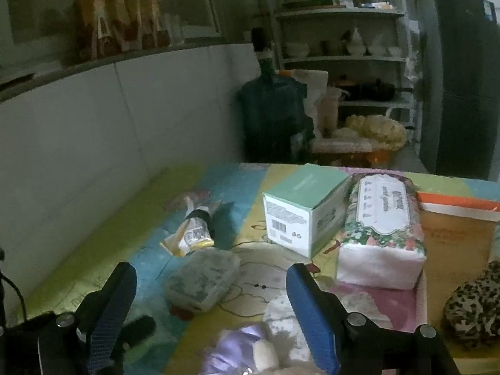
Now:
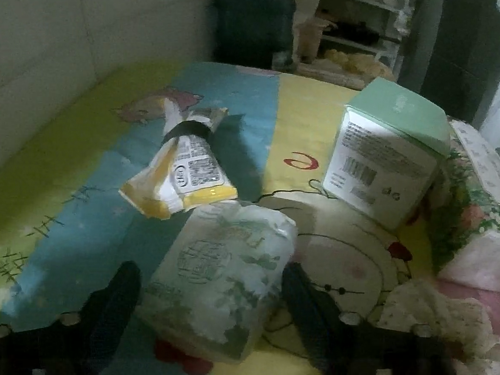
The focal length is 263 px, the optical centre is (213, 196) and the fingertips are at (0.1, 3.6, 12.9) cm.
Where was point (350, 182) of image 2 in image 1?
[278, 233]
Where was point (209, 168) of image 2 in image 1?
[201, 232]
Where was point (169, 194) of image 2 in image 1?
[183, 245]
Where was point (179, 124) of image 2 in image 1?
[192, 211]
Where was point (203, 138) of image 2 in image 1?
[202, 218]
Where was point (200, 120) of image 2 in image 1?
[202, 209]
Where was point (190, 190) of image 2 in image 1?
[193, 243]
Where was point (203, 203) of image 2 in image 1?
[198, 248]
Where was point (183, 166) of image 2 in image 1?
[190, 232]
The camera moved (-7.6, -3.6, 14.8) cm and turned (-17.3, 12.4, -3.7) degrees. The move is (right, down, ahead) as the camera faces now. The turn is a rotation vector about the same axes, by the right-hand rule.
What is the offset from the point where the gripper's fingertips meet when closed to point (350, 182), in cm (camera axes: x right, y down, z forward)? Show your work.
In image 1: (278, 233)
Lens distortion: too large to triangulate
Estimated depth ≈ 14.3 cm
Right of the camera ≈ 8.3 cm
Down from the camera ≈ -0.8 cm
From the fingertips = (right, down, depth) − fingertips = (8.3, -0.8, 14.3) − (0.1, 3.6, 12.9) = (8.2, -4.4, 1.4) cm
Between the fingers? no
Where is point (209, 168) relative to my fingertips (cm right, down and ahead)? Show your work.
In image 1: (201, 232)
Lens distortion: small
Without the rotation = (201, 232) rotated by (17.3, -12.4, 3.7) degrees = (142, 149)
Parallax in x = 142 − 209 = -67 px
Pixels from centre = 142 − 213 = -71 px
Depth = (focal length × move right − pixels from centre × move ahead) / parallax = (263 × (-7.6) − (-71) × 14.8) / (-67) = (-1998.8 − (-1050.8)) / (-67) = -948 / (-67) = 14.1 cm
Right of the camera = (x − centre x) × depth / focal length = (209 − 213) × 14.1 / 263 = -0.2 cm
Down from the camera = (y − centre y) × depth / focal length = (168 − 196) × 14.1 / 263 = -1.5 cm
From the fingertips = (right, down, depth) − fingertips = (-0.2, -1.5, 14.1) − (0.1, 3.6, 12.9) = (-0.3, -5.1, 1.2) cm
Between the fingers? no
